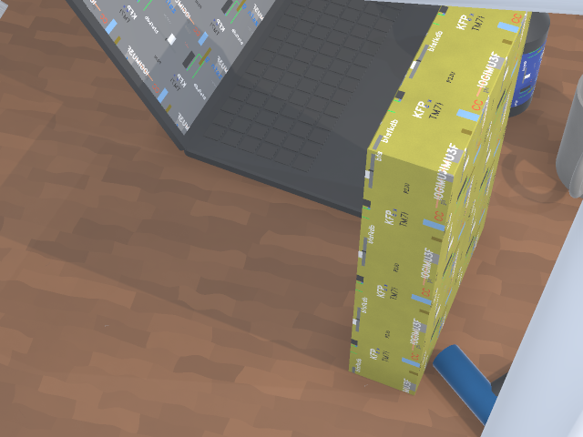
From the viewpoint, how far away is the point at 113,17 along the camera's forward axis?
1064mm

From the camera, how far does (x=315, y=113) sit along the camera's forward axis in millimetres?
1153

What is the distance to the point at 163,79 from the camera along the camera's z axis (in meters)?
1.108

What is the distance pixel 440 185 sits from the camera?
758 millimetres

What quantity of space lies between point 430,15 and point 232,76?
227 mm

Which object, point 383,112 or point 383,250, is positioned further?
point 383,112

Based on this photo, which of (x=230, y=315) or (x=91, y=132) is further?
(x=91, y=132)

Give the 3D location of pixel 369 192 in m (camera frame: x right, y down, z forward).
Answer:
(0.053, -0.018, 0.794)

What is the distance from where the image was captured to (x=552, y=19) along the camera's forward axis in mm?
1255

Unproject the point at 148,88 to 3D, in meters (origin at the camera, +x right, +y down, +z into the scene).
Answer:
(-0.135, -0.122, 1.093)

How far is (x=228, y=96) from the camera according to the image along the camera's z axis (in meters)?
1.168

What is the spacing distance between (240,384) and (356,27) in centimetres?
43.5

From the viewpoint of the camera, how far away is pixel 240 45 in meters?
1.195

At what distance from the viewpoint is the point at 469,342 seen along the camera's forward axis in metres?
1.009

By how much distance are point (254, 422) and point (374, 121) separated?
0.343m

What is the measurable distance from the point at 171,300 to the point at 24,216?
172 millimetres

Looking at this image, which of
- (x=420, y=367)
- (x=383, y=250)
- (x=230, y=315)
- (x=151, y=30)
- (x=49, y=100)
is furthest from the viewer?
(x=49, y=100)
